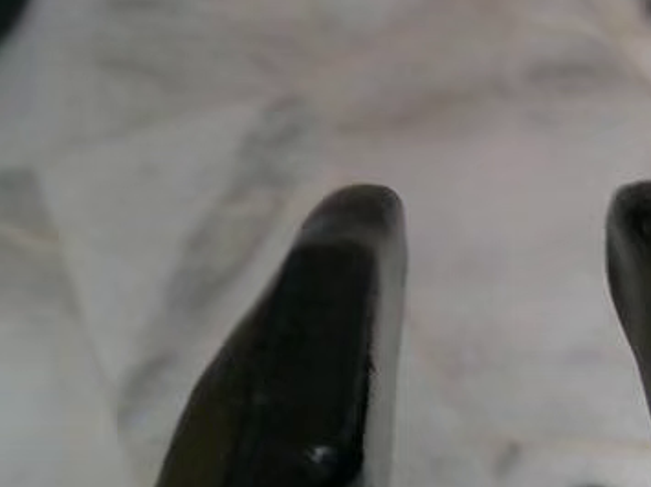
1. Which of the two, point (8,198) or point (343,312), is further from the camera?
Point (8,198)
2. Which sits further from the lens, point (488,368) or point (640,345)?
Point (488,368)
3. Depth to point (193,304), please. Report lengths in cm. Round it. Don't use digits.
Eighty-one centimetres
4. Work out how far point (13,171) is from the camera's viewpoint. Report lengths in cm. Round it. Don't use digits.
Ninety-one centimetres
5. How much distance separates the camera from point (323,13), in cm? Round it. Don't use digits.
Eighty-three centimetres
